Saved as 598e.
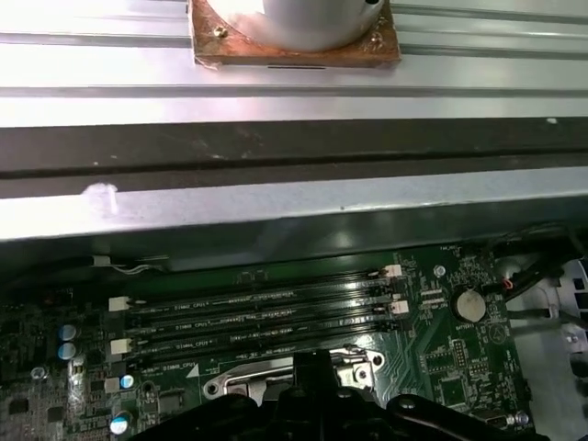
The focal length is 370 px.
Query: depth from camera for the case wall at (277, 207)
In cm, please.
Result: The camera sees the case wall at (277, 207) at a depth of 6.5 centimetres.
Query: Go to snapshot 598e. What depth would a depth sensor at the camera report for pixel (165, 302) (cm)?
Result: In camera coordinates, pixel (165, 302) has a depth of 19.5 centimetres.
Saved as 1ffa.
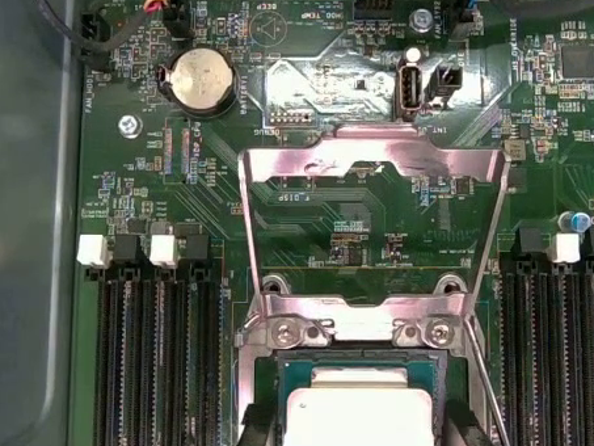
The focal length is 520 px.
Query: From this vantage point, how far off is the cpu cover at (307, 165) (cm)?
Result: The cpu cover at (307, 165) lies at roughly 16.5 centimetres from the camera.
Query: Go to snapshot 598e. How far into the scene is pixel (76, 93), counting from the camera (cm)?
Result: Along the camera's viewing axis, pixel (76, 93) is 23.5 centimetres out.
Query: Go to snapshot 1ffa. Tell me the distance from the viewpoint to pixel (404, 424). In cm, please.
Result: The z-distance from the camera to pixel (404, 424) is 14.9 centimetres.
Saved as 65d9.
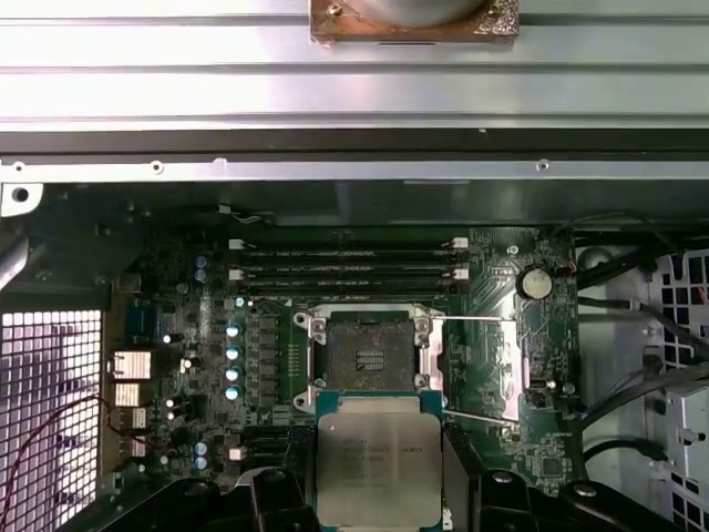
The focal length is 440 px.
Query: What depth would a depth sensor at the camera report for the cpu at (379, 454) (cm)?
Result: From the viewpoint of this photo, the cpu at (379, 454) is 15.1 centimetres away.
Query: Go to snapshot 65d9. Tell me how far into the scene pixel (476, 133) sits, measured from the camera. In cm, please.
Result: The distance between the lens and pixel (476, 133) is 15.5 centimetres.
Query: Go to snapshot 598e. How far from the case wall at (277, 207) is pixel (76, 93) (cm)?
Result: Going straight from pixel (76, 93) to the case wall at (277, 207) covers 23.4 centimetres.
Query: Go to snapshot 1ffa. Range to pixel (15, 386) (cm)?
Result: The distance between the camera and pixel (15, 386) comes out to 14.4 centimetres.
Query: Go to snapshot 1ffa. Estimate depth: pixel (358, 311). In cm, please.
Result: In camera coordinates, pixel (358, 311) has a depth of 15.6 centimetres.
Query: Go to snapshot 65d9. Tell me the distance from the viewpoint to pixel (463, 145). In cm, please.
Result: Measured from the camera, pixel (463, 145) is 15.5 centimetres away.
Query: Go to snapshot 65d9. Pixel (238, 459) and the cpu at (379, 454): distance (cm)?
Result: The cpu at (379, 454) lies at a distance from pixel (238, 459) of about 16.3 centimetres.
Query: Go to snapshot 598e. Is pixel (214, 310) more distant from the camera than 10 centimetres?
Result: yes
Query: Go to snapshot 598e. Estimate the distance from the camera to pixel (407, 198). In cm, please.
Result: The depth of pixel (407, 198) is 7.1 centimetres.
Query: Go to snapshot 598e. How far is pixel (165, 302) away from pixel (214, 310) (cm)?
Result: The distance of pixel (165, 302) from pixel (214, 310) is about 2.6 centimetres.
